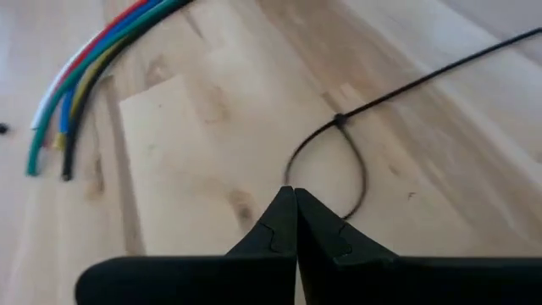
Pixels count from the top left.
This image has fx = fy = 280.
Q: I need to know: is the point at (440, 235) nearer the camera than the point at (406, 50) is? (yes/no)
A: Yes.
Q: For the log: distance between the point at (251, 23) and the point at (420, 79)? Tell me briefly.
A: roughly 5.1 in
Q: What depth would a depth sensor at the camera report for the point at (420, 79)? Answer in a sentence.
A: Its depth is about 6.2 in.
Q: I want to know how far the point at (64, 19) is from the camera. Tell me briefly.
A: About 10.3 in.
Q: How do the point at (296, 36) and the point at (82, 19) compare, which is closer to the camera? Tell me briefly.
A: Looks like the point at (296, 36).
